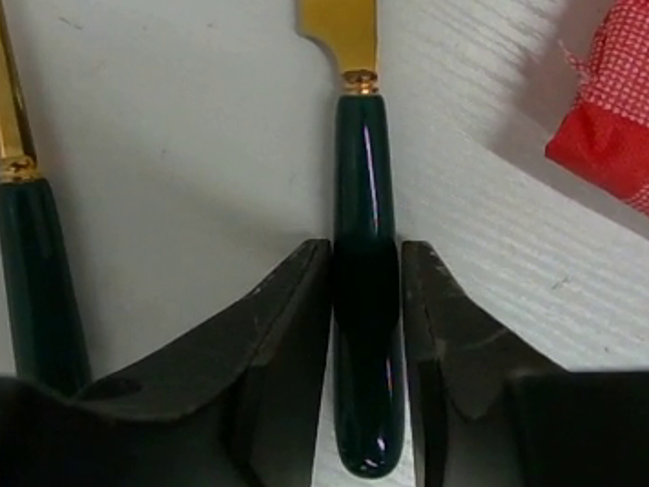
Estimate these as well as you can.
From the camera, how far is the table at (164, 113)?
Roughly 0.148 m
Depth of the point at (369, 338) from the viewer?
Roughly 0.148 m
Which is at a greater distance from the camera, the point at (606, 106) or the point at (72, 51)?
The point at (72, 51)
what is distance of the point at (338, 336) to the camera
Roughly 0.151 m
